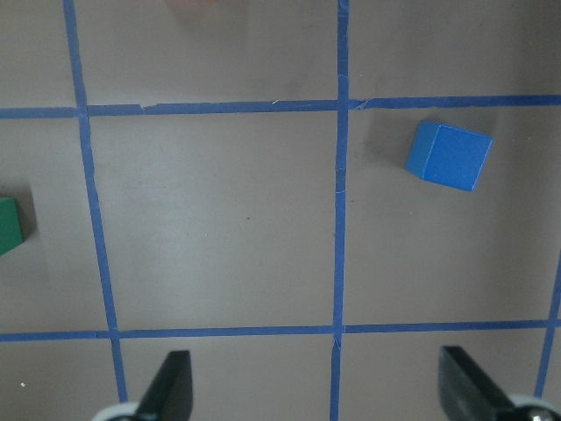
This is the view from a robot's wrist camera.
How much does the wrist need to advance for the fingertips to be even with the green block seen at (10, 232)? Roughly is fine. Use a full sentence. Only counting the approach direction, the green block seen at (10, 232) is forward of the fingertip plane by 24cm.
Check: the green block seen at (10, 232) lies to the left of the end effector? Yes
